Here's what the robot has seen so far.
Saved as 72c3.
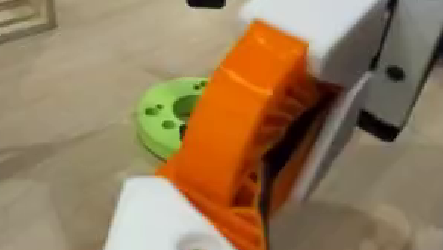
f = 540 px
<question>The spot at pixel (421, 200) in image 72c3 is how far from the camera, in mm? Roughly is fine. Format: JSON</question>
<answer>{"estimate_mm": 396}</answer>
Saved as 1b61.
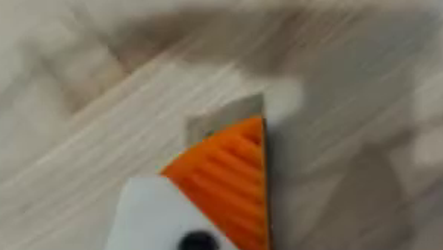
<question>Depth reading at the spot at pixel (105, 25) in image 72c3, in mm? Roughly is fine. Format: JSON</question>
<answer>{"estimate_mm": 532}</answer>
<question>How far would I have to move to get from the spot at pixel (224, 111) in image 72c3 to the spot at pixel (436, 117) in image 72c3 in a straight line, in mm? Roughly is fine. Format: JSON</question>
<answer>{"estimate_mm": 393}</answer>
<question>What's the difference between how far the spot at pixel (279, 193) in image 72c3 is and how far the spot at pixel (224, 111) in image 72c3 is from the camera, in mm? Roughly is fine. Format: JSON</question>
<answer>{"estimate_mm": 54}</answer>
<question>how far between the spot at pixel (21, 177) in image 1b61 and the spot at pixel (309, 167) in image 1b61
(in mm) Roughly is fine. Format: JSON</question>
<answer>{"estimate_mm": 151}</answer>
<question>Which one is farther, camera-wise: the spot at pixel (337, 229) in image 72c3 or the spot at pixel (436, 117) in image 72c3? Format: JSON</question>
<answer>{"estimate": "spot at pixel (436, 117) in image 72c3"}</answer>
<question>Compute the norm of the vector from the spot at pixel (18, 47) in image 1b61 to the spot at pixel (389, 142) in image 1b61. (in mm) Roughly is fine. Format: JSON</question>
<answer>{"estimate_mm": 199}</answer>
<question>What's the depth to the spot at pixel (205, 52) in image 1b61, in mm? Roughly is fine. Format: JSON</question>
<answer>{"estimate_mm": 281}</answer>
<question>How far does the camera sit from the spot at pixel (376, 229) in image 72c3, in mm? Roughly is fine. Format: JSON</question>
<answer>{"estimate_mm": 369}</answer>
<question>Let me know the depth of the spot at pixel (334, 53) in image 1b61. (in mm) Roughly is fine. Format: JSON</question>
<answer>{"estimate_mm": 277}</answer>
